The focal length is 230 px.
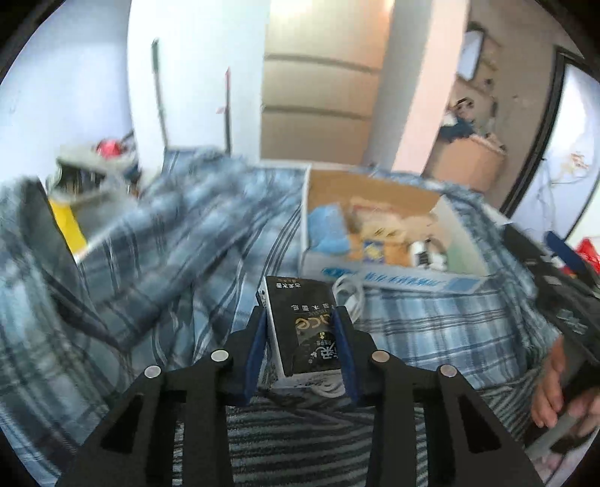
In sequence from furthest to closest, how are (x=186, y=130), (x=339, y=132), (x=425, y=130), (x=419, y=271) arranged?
(x=186, y=130) > (x=425, y=130) > (x=339, y=132) > (x=419, y=271)

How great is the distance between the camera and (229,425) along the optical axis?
0.350 feet

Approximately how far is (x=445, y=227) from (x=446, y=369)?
334 mm

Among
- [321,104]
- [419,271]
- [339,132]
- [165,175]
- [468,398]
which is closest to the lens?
[468,398]

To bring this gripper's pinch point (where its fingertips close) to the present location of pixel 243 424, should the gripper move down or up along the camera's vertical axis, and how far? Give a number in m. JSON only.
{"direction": "down", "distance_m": 0.070}

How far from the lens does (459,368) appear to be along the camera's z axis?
0.576 ft

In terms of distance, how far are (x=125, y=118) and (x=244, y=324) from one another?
3.60m

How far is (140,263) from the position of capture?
0.19 m

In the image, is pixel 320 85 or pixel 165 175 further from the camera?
pixel 320 85

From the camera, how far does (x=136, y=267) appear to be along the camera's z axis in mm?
188

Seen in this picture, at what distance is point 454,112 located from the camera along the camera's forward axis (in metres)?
1.00

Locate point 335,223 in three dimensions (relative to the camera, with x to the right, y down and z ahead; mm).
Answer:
(37, -30, 237)

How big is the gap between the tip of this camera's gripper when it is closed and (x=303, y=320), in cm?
2.6

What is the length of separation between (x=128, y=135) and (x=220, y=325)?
362.9 cm

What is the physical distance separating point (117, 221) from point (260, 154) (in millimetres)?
946

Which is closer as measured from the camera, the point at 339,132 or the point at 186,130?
the point at 339,132

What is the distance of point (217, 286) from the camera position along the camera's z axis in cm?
21.6

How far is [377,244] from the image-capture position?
25.7 centimetres

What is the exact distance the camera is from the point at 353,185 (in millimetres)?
349

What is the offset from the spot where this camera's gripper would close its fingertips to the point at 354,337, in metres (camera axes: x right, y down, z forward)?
(0.023, 0.000, -0.042)

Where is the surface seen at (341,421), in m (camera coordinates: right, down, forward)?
(0.029, 0.116, 0.125)

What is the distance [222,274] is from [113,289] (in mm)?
115

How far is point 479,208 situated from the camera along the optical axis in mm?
333

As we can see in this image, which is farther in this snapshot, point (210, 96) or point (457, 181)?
point (457, 181)

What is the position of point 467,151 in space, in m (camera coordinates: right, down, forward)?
(1.128, -0.681, 1.132)

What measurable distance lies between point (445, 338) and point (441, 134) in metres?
1.43

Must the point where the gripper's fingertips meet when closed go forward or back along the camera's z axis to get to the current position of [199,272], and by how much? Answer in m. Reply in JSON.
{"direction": "forward", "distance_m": 0.071}
